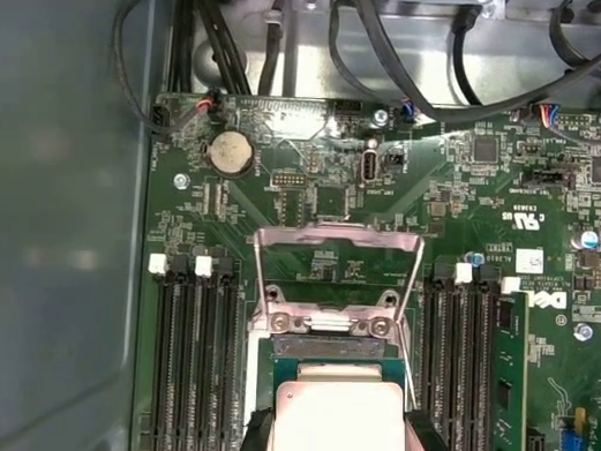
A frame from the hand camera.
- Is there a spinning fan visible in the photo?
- No, there is no fan visible in the photo.
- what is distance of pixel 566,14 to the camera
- The distance from the camera to pixel 566,14 comes out to 24 cm.
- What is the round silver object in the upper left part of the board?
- A coin cell battery
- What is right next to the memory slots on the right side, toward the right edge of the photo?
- A green circuit board standing in a slot is next to them.
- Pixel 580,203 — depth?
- Pixel 580,203 appears at a camera distance of 22 cm.
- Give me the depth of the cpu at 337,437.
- From the viewpoint of this photo, the cpu at 337,437 is 15 cm away.
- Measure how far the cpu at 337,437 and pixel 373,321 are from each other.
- The distance from the cpu at 337,437 to pixel 373,321 is 7 cm.
